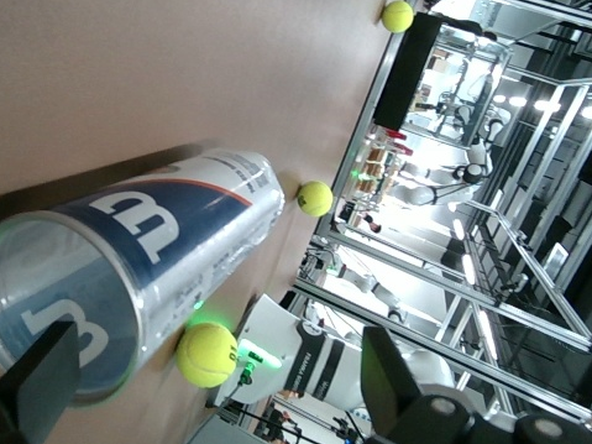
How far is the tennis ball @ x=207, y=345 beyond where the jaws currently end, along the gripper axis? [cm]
32.3 cm
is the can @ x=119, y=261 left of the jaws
yes
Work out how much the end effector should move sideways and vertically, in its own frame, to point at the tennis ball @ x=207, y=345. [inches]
left 1.4 in and down 5.9 in
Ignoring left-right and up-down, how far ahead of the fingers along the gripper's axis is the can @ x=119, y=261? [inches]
0.5 in
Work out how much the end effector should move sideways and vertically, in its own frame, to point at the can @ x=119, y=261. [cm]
left 3.7 cm and up 2.9 cm
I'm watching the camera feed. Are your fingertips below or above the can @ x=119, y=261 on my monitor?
below
